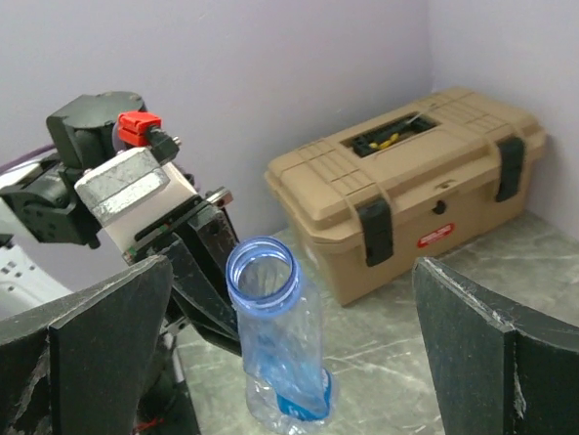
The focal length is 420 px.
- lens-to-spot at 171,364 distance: 724 mm.
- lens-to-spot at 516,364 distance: 75 mm.
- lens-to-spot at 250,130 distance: 831 mm.
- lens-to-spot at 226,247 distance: 280 mm.
